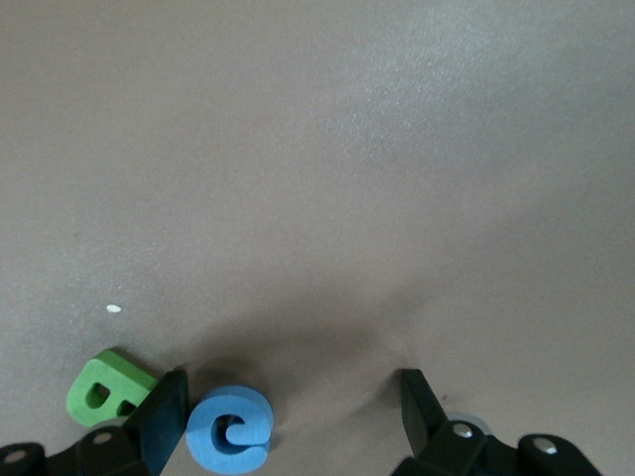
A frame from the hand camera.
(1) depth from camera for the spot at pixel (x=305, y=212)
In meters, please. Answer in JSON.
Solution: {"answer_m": 0.14}
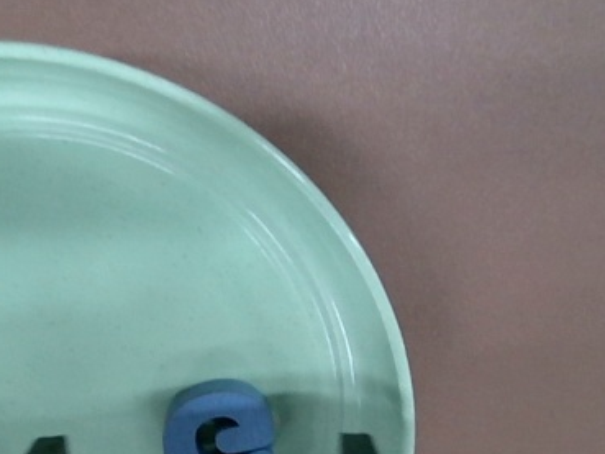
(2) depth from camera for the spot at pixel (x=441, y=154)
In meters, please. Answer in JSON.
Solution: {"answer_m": 0.17}
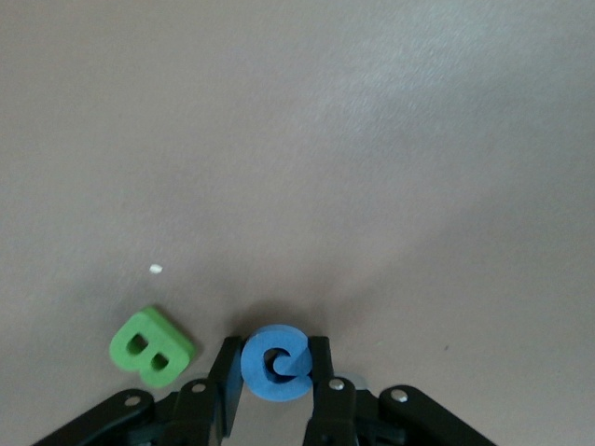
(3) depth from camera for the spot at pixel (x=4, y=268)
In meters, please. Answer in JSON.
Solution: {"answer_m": 0.16}
